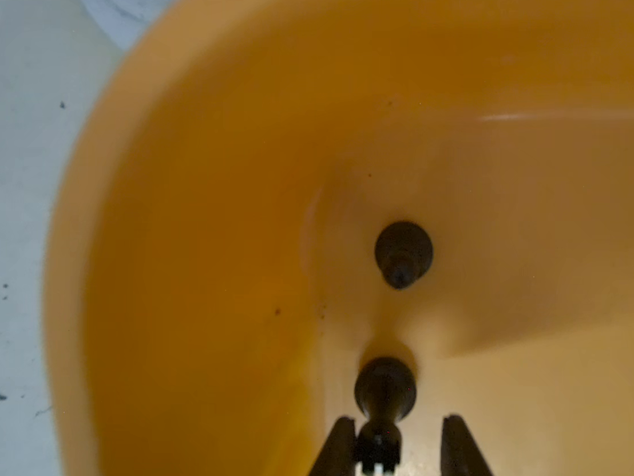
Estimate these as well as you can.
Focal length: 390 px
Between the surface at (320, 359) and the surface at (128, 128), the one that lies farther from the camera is the surface at (320, 359).
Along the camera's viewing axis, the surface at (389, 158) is 10.0 cm out.
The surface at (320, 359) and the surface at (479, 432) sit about 5.2 cm from each other.
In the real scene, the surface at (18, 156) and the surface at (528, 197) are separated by 14.6 cm, point to point.
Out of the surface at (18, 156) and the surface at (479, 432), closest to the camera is the surface at (479, 432).
